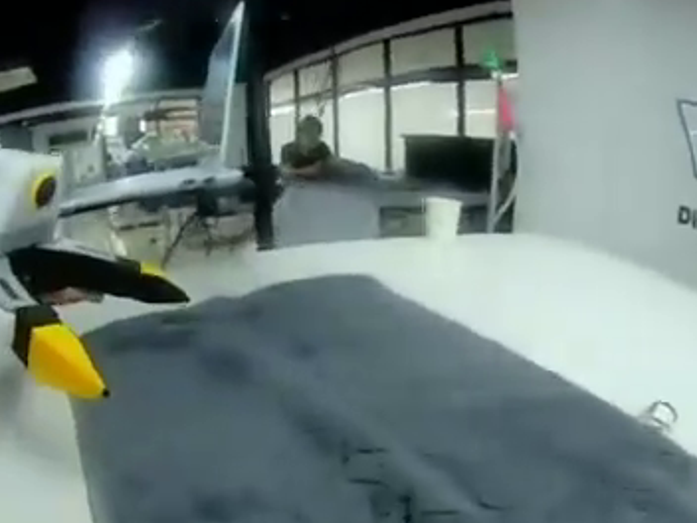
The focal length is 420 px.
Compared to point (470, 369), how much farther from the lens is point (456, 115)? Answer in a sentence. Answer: The camera's distance to point (456, 115) is greater than its distance to point (470, 369) by 3.61 m.
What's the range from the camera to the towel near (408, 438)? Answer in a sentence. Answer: Along the camera's viewing axis, the towel near (408, 438) is 0.21 m out.
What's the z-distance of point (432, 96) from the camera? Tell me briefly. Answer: In camera coordinates, point (432, 96) has a depth of 4.09 m.
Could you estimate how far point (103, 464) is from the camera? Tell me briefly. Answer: The camera's distance to point (103, 464) comes out to 0.17 m.
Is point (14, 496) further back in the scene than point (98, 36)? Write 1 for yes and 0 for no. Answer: 0
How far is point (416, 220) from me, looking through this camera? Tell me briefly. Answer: Point (416, 220) is at a depth of 2.57 m.
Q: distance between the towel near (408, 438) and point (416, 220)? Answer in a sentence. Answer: The estimated distance from point (416, 220) to the towel near (408, 438) is 2.42 m.
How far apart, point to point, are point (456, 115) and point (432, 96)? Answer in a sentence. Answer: In the real scene, point (456, 115) and point (432, 96) are separated by 0.38 m, point to point.
